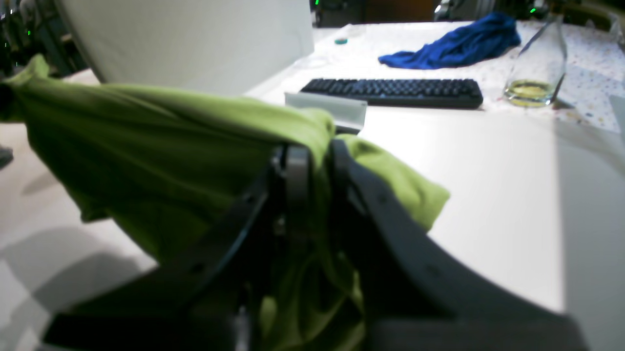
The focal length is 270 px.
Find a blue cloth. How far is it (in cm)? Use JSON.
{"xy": [478, 42], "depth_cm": 80.4}
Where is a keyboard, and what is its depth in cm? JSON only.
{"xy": [413, 93], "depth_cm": 62.7}
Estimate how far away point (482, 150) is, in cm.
46.7
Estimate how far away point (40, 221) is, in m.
0.46
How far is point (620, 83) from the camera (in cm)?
59.4
